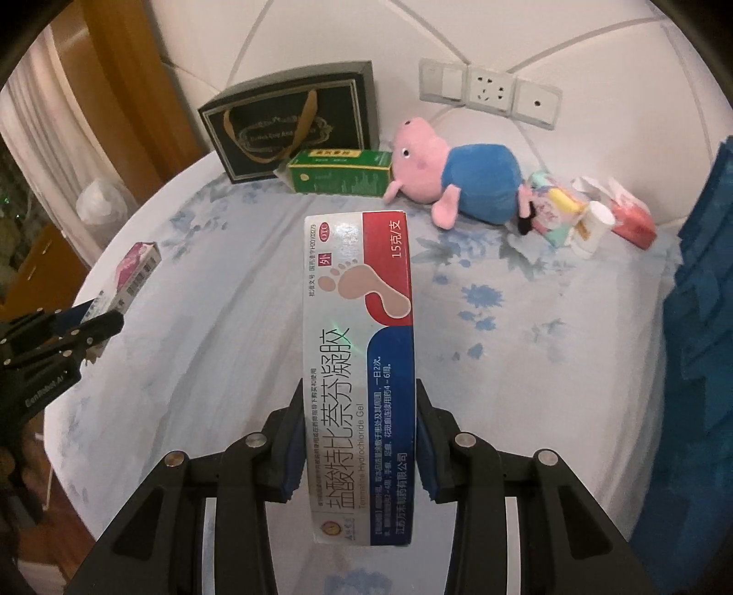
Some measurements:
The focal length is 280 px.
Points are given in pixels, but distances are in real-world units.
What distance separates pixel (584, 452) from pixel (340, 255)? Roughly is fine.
30 centimeters
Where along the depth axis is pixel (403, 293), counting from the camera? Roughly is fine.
9 centimeters
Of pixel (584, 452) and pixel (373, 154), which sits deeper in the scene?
Pixel (373, 154)
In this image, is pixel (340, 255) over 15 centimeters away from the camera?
No
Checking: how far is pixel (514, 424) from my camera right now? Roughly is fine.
23 centimeters
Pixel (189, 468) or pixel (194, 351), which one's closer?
Pixel (189, 468)
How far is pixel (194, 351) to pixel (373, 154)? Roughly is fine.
36 centimeters
